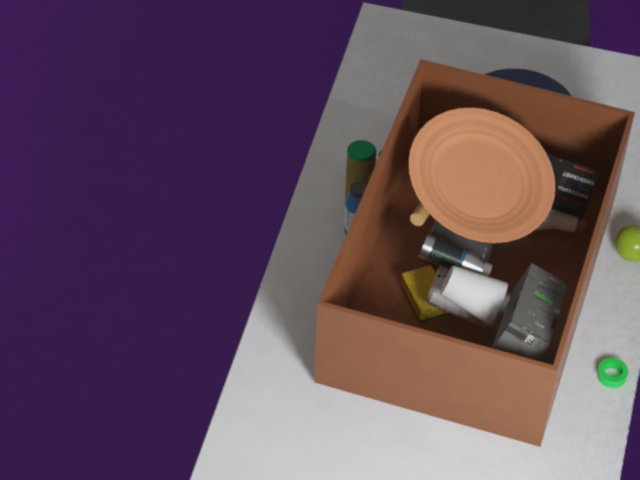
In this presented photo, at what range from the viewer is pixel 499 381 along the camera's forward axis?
286.1cm

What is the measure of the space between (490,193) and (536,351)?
353 mm

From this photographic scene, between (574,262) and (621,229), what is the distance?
10.4cm

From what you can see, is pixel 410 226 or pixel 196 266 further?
pixel 196 266

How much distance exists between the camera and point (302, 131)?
451.9 centimetres

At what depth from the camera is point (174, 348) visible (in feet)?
13.363

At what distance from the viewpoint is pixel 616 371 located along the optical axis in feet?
10.053

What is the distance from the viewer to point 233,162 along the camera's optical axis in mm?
4445

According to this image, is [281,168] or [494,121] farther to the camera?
[281,168]

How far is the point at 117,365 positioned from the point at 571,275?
4.156 ft

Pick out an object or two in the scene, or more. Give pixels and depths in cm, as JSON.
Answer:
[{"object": "box", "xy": [531, 314], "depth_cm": 290.4}, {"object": "sponge", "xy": [418, 293], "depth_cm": 311.0}]

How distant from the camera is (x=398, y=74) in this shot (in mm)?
3515

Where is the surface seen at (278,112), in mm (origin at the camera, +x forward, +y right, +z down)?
(4560, -107, -329)

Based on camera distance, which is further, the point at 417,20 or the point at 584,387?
the point at 417,20

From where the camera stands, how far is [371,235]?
316.3cm

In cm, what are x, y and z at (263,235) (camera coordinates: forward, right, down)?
(429.5, -13.7, -1.1)

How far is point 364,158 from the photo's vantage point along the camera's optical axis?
318.8 cm

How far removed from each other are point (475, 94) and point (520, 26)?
925 mm
